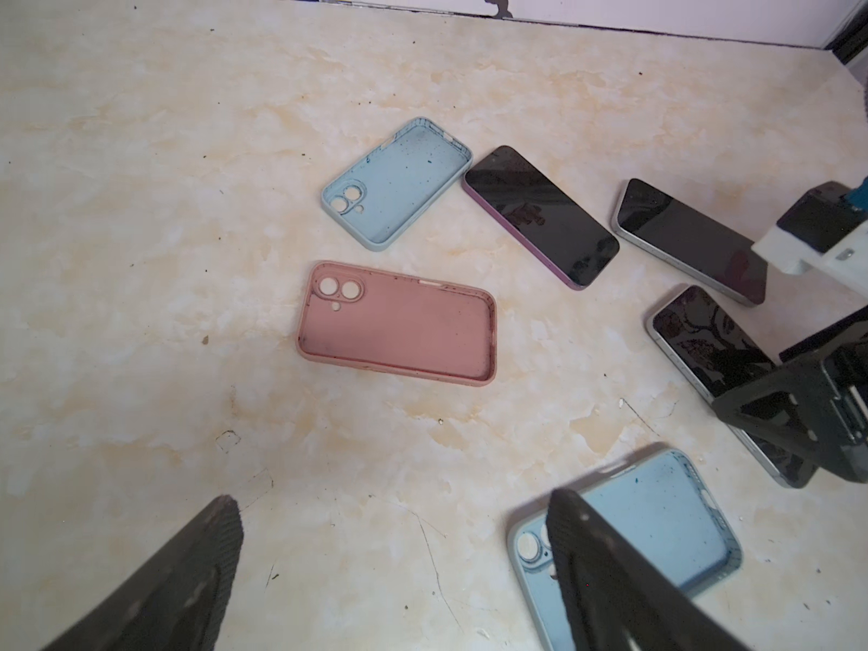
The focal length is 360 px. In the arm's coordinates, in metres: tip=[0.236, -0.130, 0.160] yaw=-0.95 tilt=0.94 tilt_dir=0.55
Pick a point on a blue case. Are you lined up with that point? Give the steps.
Blue case: at (380, 195)
Where the gripper would land if it went straight down: (363, 515)
Error right in the picture ≈ 0.007 m
Error up in the picture ≈ 0.241 m
Picture right, in the arm's axes = (cos(yaw), sin(yaw)) = (cos(-0.95), sin(-0.95)) = (0.582, -0.813)
Picture up, in the arm's axes = (-sin(yaw), cos(yaw)) = (0.813, 0.582)
Move = error right × picture right + error up × picture up = 0.007 × (0.582, -0.813) + 0.241 × (0.813, 0.582) = (0.200, 0.135) m
Target = tip + move = (0.236, -0.130) + (0.200, 0.135) = (0.436, 0.005) m
Distance to move = √(0.200² + 0.135²) = 0.241 m
Lined up (within 0.02 m)? 0.241 ≥ 0.02, so no
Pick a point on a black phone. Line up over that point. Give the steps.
Black phone: at (698, 335)
Where the gripper would land if it went straight down: (363, 515)
Error right in the picture ≈ 0.273 m
Error up in the picture ≈ 0.122 m
Picture right, in the arm's axes = (cos(yaw), sin(yaw)) = (cos(-0.95), sin(-0.95)) = (0.582, -0.813)
Picture up, in the arm's axes = (-sin(yaw), cos(yaw)) = (0.813, 0.582)
Move = error right × picture right + error up × picture up = 0.273 × (0.582, -0.813) + 0.122 × (0.813, 0.582) = (0.258, -0.151) m
Target = tip + move = (0.236, -0.130) + (0.258, -0.151) = (0.494, -0.281) m
Distance to move = √(0.258² + (-0.151)²) = 0.299 m
Already lined up (within 0.02 m)? 0.299 ≥ 0.02, so no
